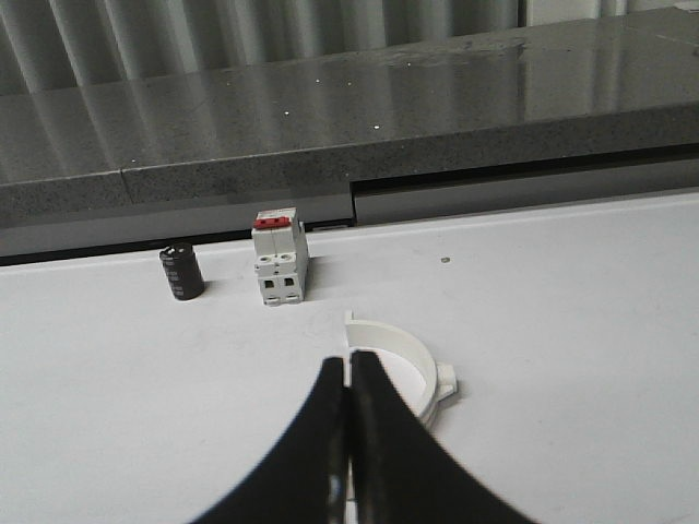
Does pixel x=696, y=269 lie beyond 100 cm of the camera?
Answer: No.
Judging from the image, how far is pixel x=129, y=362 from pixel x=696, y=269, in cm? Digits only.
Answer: 45.9
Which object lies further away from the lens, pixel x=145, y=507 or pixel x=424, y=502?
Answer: pixel x=145, y=507
